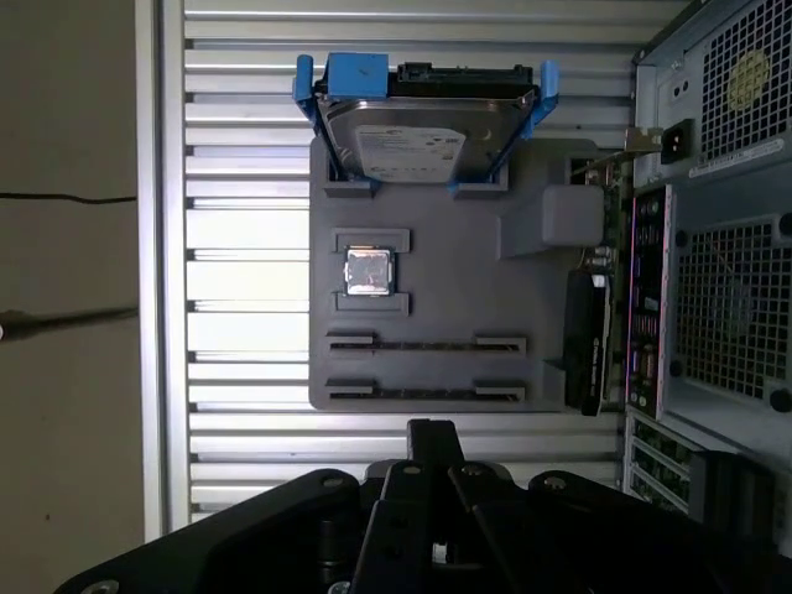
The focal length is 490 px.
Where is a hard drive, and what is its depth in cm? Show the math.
Position in the image: (422, 123)
Endpoints: (307, 115), (535, 125)
Span in pixels = sqrt((535 - 307)^2 + (125 - 115)^2) = 228 px
Actual span: about 11.1 cm
Distance from the camera = focal length * actual span / span in pixels = 490 * 11.1 / 228 = 23.9 cm
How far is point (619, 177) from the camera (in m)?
0.29
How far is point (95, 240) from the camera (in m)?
1.17
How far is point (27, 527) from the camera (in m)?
1.21
